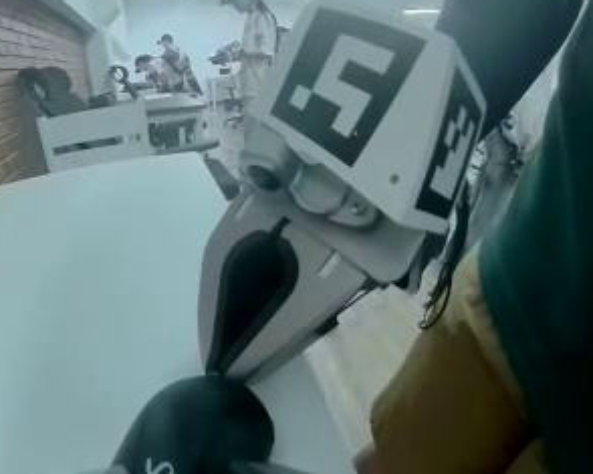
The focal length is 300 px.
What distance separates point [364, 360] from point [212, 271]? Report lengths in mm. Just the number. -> 1187
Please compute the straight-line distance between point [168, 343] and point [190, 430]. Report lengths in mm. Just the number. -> 127
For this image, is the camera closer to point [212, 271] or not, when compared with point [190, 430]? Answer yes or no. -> no
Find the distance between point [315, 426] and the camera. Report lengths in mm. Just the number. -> 172
